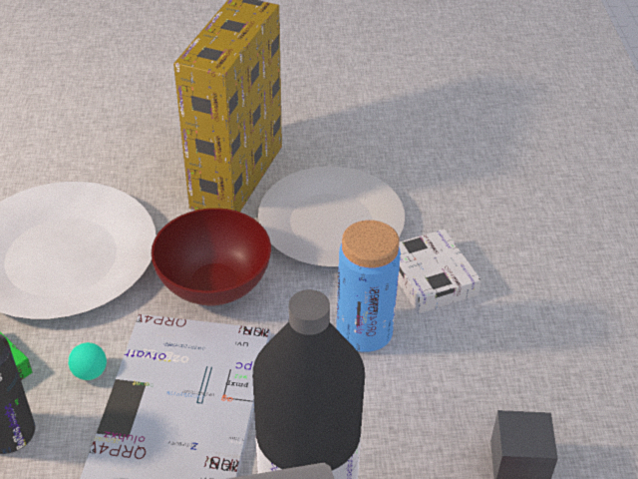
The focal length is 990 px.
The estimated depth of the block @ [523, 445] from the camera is 935 mm.
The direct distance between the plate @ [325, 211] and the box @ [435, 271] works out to 178 mm.
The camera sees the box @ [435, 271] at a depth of 1131 mm.
